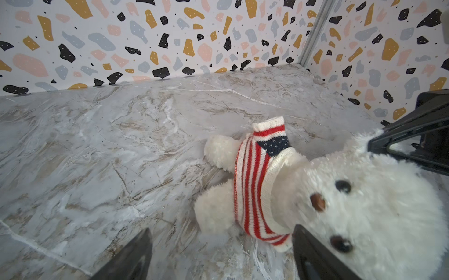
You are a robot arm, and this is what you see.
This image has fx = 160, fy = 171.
Query: Gripper yanks the teddy bear sideways, camera view: which way does it go, right or left?
Result: left
Query: Which way should the gripper move sideways to back away from the teddy bear, left or right, from the camera's view?
Result: left
